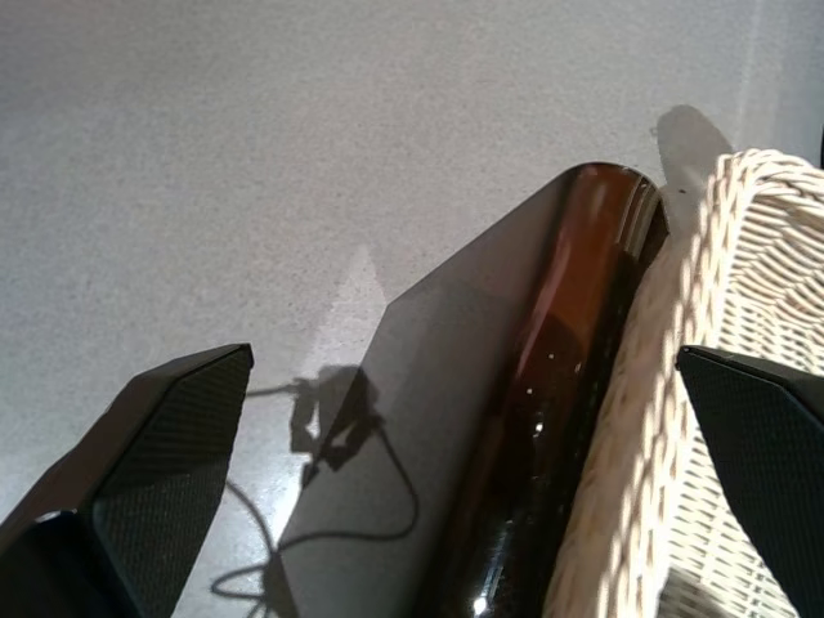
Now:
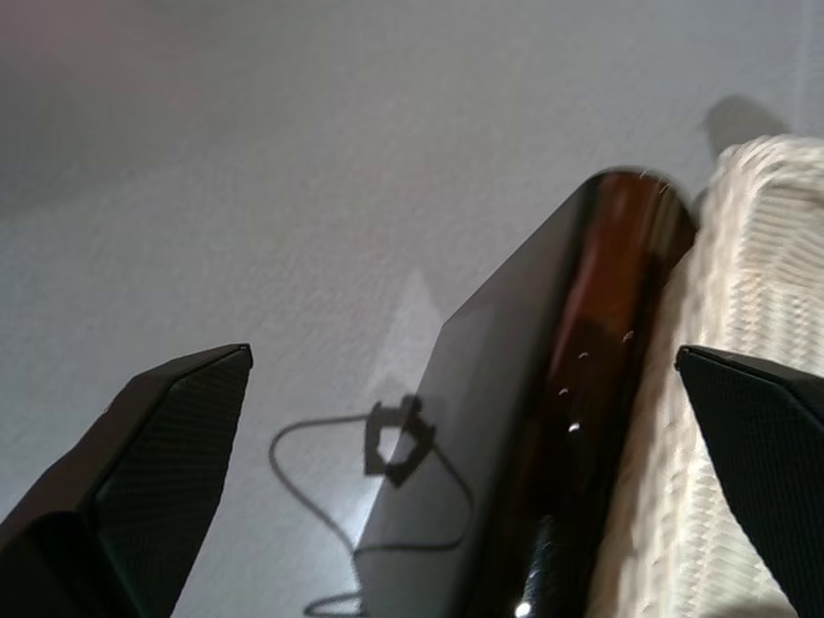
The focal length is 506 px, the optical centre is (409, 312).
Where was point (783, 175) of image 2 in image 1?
[770, 189]
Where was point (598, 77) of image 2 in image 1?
[561, 69]
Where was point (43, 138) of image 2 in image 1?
out of view
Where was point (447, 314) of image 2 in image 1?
[393, 295]
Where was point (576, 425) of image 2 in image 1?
[540, 426]
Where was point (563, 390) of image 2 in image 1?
[529, 390]
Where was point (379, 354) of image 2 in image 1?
[318, 331]
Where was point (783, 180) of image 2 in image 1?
[770, 194]
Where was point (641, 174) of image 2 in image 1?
[623, 168]
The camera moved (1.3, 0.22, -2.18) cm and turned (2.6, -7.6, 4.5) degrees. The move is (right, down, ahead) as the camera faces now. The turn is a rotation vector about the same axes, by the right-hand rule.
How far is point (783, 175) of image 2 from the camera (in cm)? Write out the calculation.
In image 1: (770, 189)
Lens distortion: small
Without the rotation = (770, 189) rotated by (-2.6, 7.6, -4.5) degrees = (866, 167)
Shift in x = 866 - 783 = 83 px
Pixels from centre = 866 - 409 = 457 px
Depth = (focal length * move right - pixels from centre * move ahead) / shift = (506 * 1.3 - 457 * (-2.18)) / 83 = (657.8 - (-996.26)) / 83 = 1654.06 / 83 = 19.9 cm
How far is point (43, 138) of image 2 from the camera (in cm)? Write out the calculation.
In image 1: out of view, so can't triangulate
Depth: about 69.9 cm
